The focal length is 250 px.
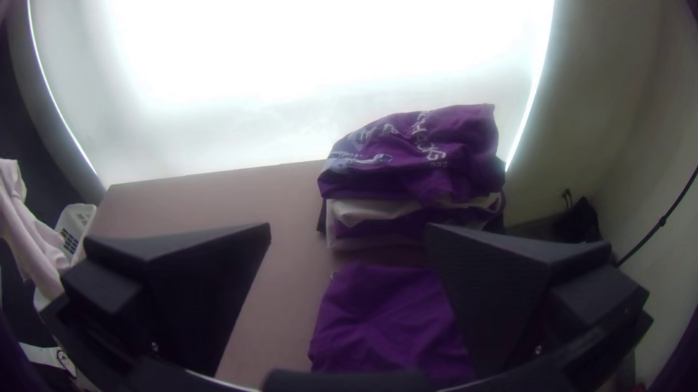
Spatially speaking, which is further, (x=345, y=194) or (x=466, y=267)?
(x=345, y=194)

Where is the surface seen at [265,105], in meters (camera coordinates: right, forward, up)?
(-0.223, 0.626, 0.162)

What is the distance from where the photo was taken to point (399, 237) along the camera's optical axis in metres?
0.389

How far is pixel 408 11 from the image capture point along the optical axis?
1.563ft

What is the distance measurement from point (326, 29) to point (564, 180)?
1.258 meters

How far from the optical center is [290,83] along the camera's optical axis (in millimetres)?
590

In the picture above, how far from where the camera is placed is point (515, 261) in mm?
50

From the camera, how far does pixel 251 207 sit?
1.668 feet

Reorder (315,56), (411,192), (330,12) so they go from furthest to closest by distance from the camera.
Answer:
(315,56), (330,12), (411,192)

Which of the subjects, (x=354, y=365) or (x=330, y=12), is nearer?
(x=354, y=365)

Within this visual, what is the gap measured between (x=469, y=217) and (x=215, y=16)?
0.675 meters

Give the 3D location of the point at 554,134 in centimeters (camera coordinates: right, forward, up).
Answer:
(76.4, 69.5, 11.9)

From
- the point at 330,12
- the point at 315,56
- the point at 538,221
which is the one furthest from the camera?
the point at 538,221

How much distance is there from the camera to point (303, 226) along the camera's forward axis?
46.4 centimetres

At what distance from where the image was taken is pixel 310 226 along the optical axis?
1.517 ft

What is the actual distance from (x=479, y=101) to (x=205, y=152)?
0.862 metres

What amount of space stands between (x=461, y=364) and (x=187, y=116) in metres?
0.830

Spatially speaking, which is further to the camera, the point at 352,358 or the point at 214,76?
the point at 214,76

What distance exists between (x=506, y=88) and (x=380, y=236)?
22.67 inches

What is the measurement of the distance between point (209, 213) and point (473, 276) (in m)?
0.572

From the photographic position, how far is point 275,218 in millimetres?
483

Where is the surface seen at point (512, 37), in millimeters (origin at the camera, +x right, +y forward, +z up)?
(436, 496, 346)

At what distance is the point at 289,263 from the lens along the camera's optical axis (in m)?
0.407
